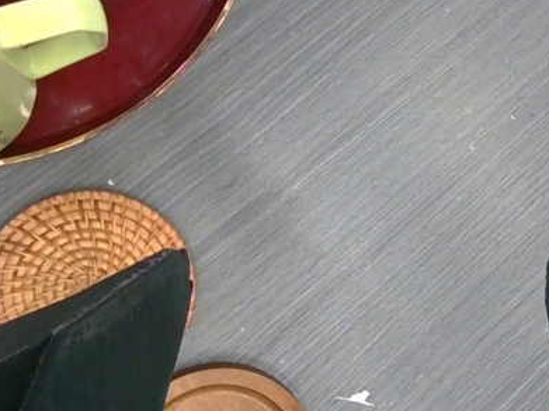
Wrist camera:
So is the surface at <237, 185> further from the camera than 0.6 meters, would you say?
no
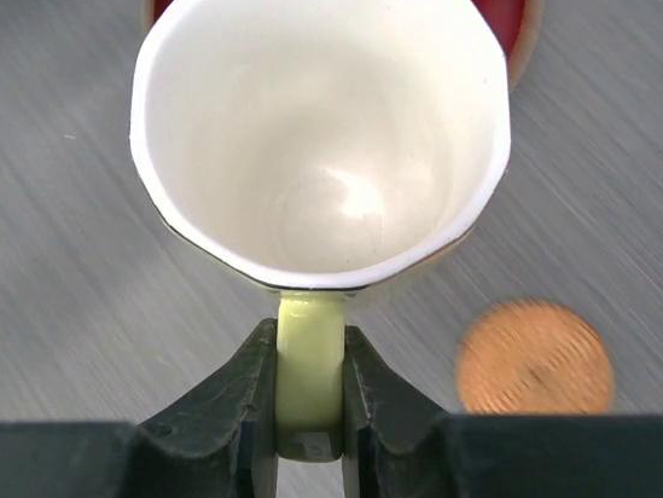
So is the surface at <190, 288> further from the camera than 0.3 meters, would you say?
yes
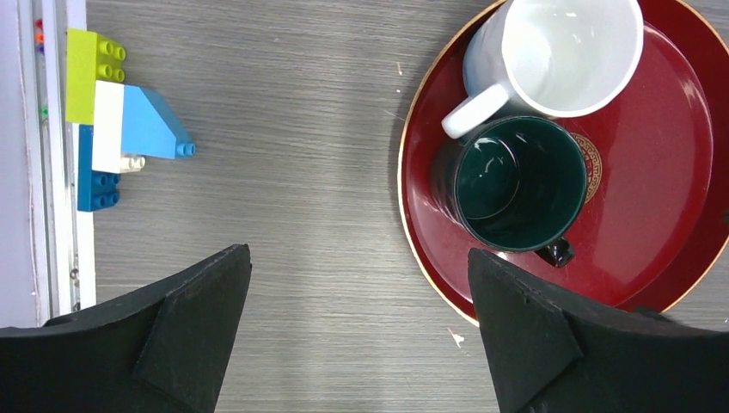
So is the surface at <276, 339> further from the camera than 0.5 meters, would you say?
no
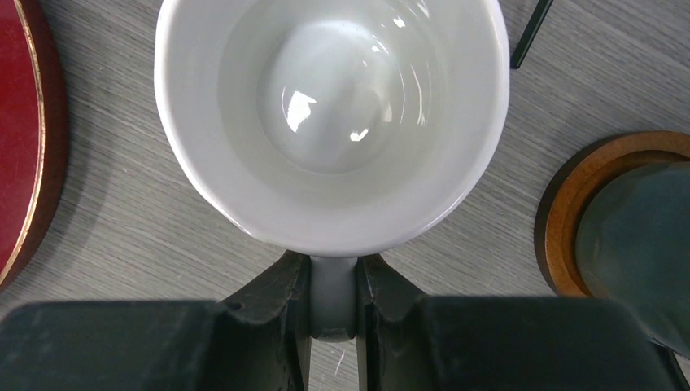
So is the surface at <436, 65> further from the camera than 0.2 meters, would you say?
no
